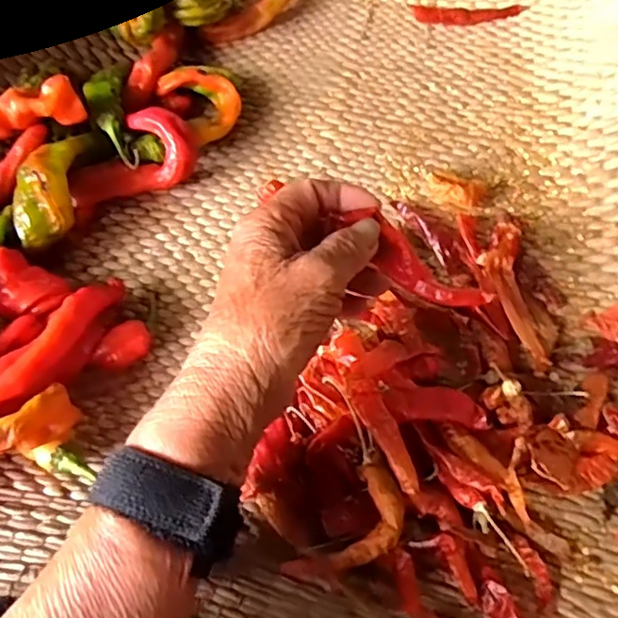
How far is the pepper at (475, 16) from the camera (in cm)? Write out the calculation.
Edges: (410, 9), (527, 9)
Real span ≈ 10.8 cm
Span in pixels = 527 − 410 = 117 px
Focal length ≈ 600 px
Distance = focal length × real span / span in pixels = 600 × 10.8 / 117 = 55.4 cm
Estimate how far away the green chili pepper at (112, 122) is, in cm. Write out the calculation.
Edges: (118, 64), (131, 168)
Real span ≈ 7.7 cm
Span in pixels = √((131 − 118)² + (168 − 64)²) = 105 px
Distance = focal length × real span / span in pixels = 600 × 7.7 / 105 = 44.0 cm
